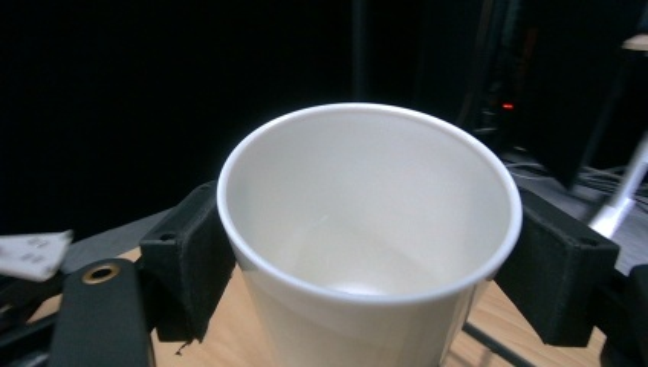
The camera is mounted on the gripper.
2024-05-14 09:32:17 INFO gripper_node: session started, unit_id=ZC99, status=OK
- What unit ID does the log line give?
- ZC99
- Which is closer: pixel (567, 64), pixel (631, 29)?
- pixel (631, 29)
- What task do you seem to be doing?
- You seem to be grasping a white cup, perhaps to pick it up or put it down.
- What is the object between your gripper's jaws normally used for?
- It is a cup, normally used for holding drinks.
- pixel (486, 61) vs the cup at (367, 228), which is further away
- pixel (486, 61)
- As seen in the photo, which lies farther from the camera: pixel (593, 214) or pixel (176, 331)?
- pixel (593, 214)
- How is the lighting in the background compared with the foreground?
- The background is very dark, while the foreground is better lit.
